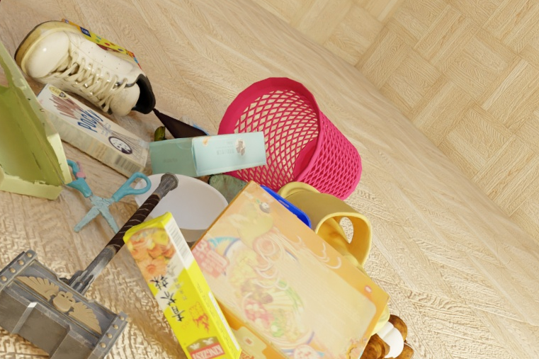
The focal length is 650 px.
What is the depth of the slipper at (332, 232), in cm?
82.4
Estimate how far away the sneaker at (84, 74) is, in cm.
87.5
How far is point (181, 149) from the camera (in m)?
0.939
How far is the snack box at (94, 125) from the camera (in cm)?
80.8
